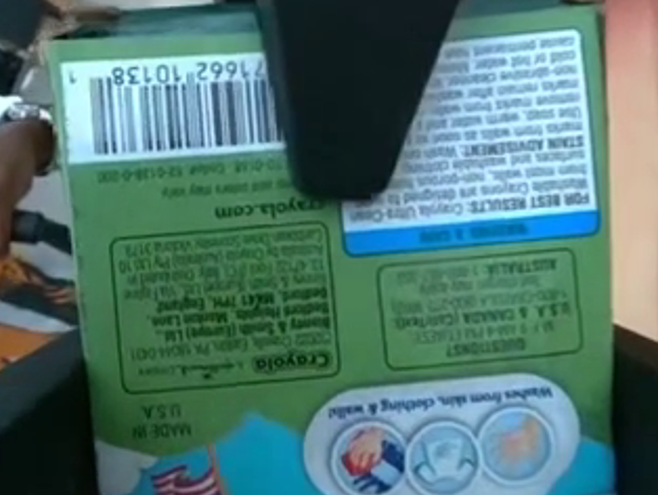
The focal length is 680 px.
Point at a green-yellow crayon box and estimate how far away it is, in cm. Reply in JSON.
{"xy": [346, 353], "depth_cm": 8.5}
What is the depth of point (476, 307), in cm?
8.6
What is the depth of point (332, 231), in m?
0.085
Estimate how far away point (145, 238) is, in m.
0.085
